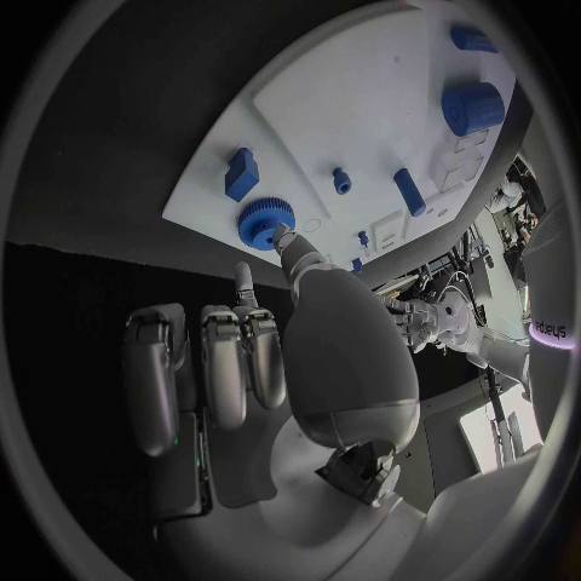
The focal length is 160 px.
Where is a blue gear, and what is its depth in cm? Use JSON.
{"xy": [257, 224], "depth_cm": 15.0}
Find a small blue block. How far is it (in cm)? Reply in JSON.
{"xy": [242, 176], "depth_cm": 8.7}
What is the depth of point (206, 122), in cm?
7.6
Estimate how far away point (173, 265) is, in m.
0.188
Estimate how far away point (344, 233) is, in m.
0.225
